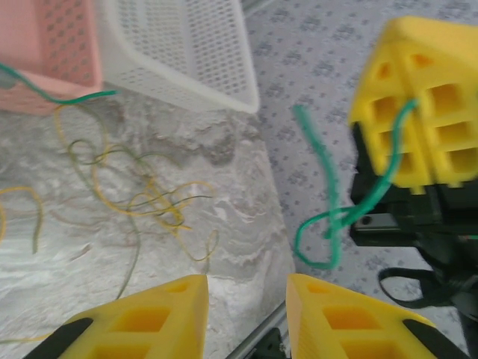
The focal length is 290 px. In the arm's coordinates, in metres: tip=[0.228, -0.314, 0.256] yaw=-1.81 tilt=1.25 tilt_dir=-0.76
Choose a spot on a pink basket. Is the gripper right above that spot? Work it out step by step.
Pink basket: at (48, 44)
Where the gripper would land: left of the image
Error right in the image ≈ -0.039 m (measured in the arm's xy plane; from this camera angle, the point appears right of the landing spot)
Error up in the image ≈ 0.245 m
Image right, in the arm's axes = (cos(yaw), sin(yaw)) = (cos(-1.81), sin(-1.81)) = (-0.237, -0.972)
Image up, in the arm's axes = (-sin(yaw), cos(yaw)) = (0.972, -0.237)
Move = error right * image right + error up * image up = -0.039 * (-0.237, -0.972) + 0.245 * (0.972, -0.237) = (0.247, -0.020) m
New position = tip + move = (0.228, -0.314) + (0.247, -0.020) = (0.475, -0.334) m
Distance to move = sqrt(0.247^2 + (-0.020)^2) = 0.248 m
Lined up (within 0.02 m)? 0.248 >= 0.02, so no
